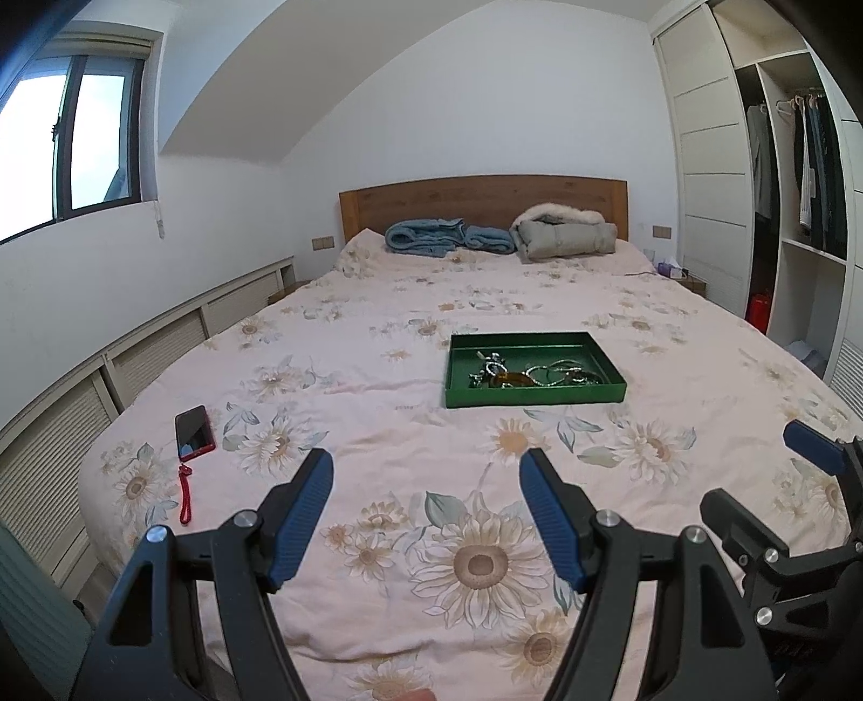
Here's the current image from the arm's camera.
Input: Actual length of the blue blanket seen at (420, 237), please.
Output: 41.5 centimeters
Input: Depth reading at the sunflower bedspread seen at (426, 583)?
Output: 26.1 centimeters
Input: Which has more distance from the camera: the green tray or the red strap?
Output: the green tray
